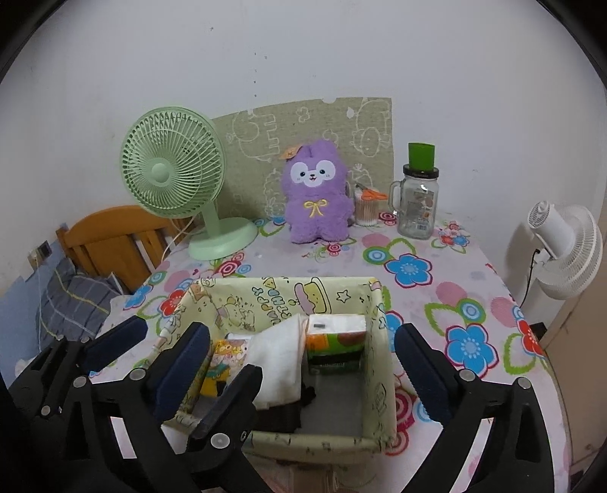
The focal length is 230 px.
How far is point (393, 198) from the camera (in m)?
0.471
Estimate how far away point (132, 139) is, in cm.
28.9
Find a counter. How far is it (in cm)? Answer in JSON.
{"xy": [470, 300], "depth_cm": 27.9}
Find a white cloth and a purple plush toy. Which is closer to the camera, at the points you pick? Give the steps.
White cloth: pixel (281, 353), depth ≈ 18.5 cm
Purple plush toy: pixel (317, 199), depth ≈ 43.5 cm
Comparison: 18.5 < 43.5
Closer: white cloth
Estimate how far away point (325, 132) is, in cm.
47.0
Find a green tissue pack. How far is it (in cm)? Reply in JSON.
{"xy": [336, 341], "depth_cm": 18.9}
